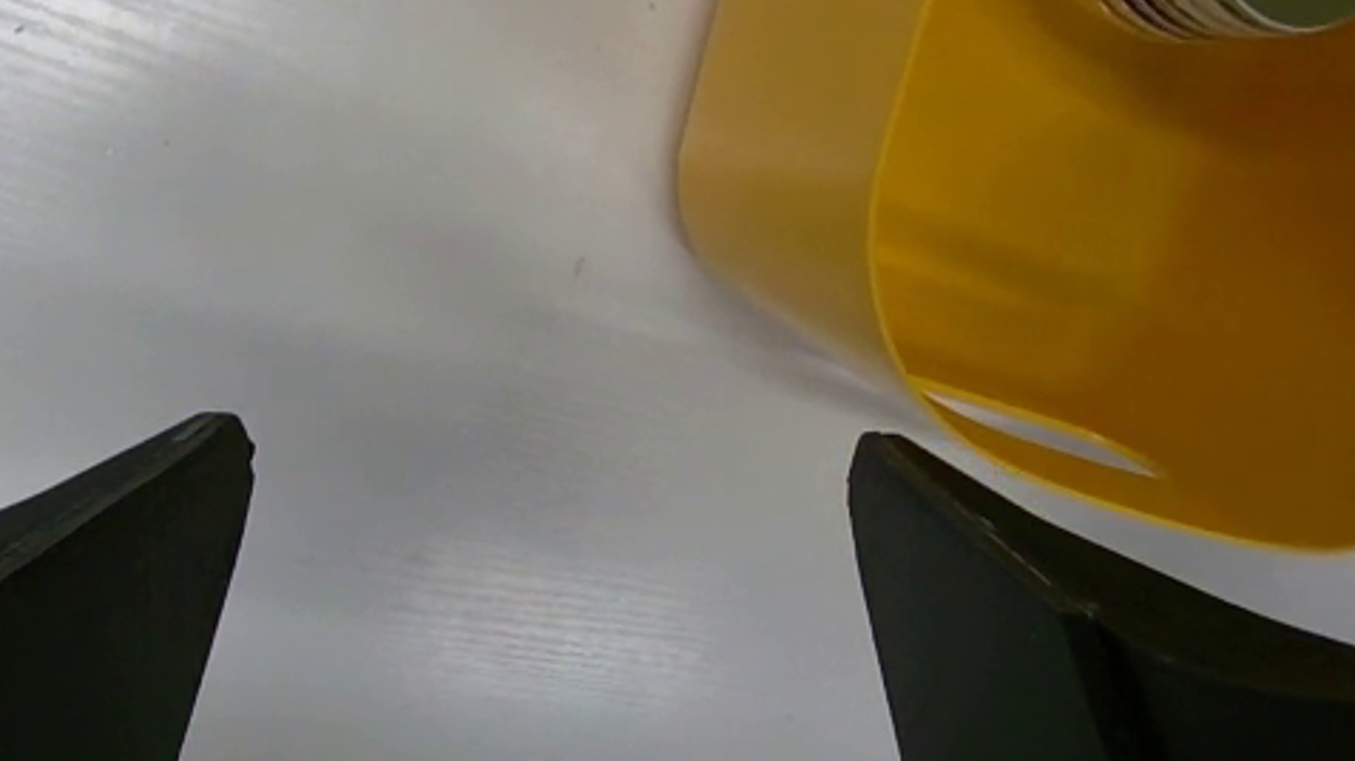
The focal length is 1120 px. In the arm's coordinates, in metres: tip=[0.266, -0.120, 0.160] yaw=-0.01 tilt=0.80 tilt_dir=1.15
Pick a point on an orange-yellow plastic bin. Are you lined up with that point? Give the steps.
Orange-yellow plastic bin: at (1185, 276)
Where the gripper would land, going straight down: (342, 299)
Gap right in the image ≈ 0.265 m
Gap up in the image ≈ -0.001 m
Image right, in the arm's axes = (cos(yaw), sin(yaw)) = (cos(-0.01), sin(-0.01)) = (1.000, -0.010)
Image up, in the arm's axes = (-sin(yaw), cos(yaw)) = (0.010, 1.000)
Move = gap right × image right + gap up × image up = 0.265 × (1.000, -0.010) + (-0.001) × (0.010, 1.000) = (0.265, -0.004) m
Goal = tip + move = (0.266, -0.120) + (0.265, -0.004) = (0.531, -0.124) m
Length of the move = √(0.265² + (-0.004)²) = 0.265 m
Lined up (within 0.02 m)? 0.265 ≥ 0.02, so no
